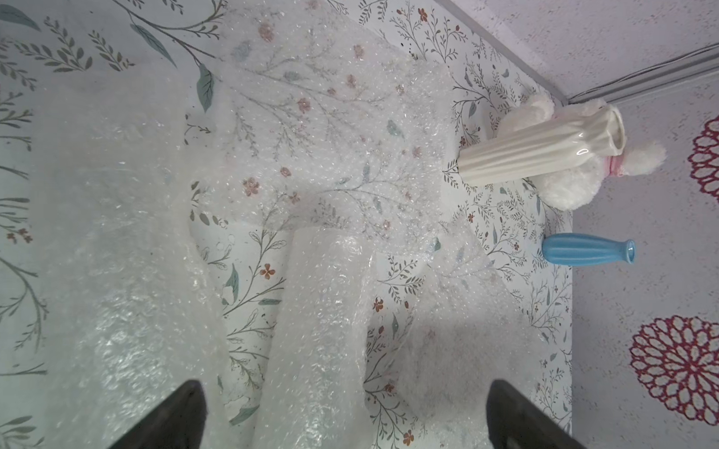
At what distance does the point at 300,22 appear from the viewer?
316 millimetres

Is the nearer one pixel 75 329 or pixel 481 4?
pixel 75 329

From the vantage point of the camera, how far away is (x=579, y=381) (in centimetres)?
69.9

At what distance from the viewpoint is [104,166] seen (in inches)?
6.53

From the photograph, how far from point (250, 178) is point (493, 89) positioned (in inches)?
17.55

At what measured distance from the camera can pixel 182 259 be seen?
0.192 metres

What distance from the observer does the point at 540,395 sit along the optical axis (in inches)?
22.37

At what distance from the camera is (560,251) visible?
57.7 cm

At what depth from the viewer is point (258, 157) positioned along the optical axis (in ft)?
0.933

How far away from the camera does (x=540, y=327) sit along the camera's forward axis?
580 millimetres

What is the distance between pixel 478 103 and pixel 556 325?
1.471 ft

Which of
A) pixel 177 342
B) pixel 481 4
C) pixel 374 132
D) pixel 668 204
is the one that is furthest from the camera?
pixel 668 204

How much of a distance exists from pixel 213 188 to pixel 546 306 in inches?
24.57

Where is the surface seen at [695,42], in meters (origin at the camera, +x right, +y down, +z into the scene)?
(0.619, -0.314, 0.575)

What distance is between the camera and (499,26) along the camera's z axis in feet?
1.810

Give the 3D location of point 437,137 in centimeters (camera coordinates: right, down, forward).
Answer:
(10.7, -11.3, 41.8)

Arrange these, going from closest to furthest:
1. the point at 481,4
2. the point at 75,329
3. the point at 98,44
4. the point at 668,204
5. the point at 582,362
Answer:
the point at 75,329 → the point at 98,44 → the point at 481,4 → the point at 668,204 → the point at 582,362

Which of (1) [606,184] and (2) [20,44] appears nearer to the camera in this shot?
(2) [20,44]

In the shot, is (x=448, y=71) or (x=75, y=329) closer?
(x=75, y=329)

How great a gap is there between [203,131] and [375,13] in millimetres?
260

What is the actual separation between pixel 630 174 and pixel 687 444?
1.576 ft

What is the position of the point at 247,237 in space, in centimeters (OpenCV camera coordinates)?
(-10.5, 1.2, 27.5)

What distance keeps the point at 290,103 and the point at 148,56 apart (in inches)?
4.79
